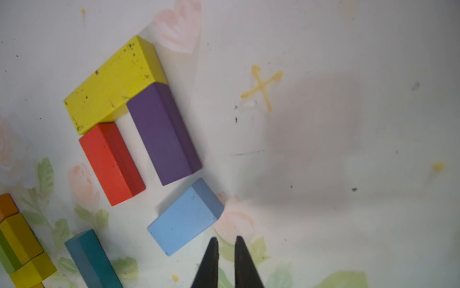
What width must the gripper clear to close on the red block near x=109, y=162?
Approximately 3.3 cm
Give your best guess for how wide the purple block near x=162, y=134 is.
Approximately 3.1 cm
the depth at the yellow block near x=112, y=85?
Approximately 11.2 cm
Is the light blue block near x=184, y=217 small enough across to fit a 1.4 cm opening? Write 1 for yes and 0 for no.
0
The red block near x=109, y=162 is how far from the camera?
Approximately 12.8 cm
